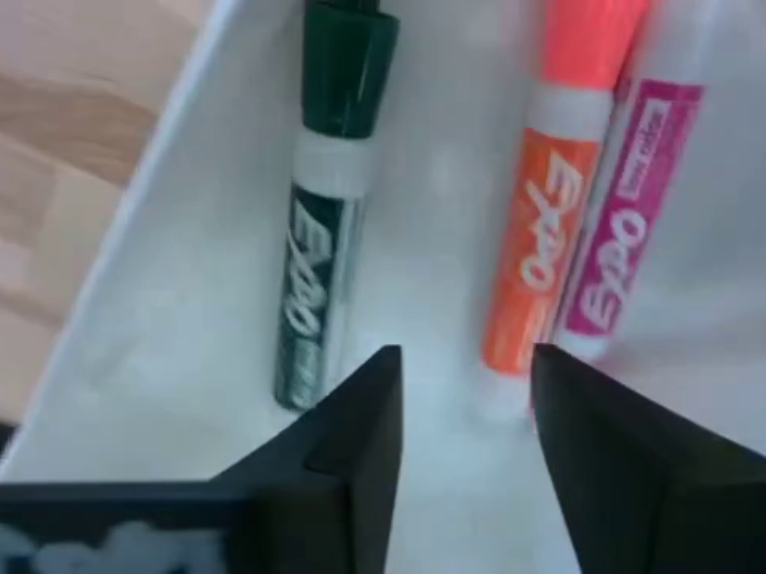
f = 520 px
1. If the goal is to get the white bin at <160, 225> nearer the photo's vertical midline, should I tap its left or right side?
Left
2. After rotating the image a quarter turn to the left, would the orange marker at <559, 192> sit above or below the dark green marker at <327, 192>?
Above
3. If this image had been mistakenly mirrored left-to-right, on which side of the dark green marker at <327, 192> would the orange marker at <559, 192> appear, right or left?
Left
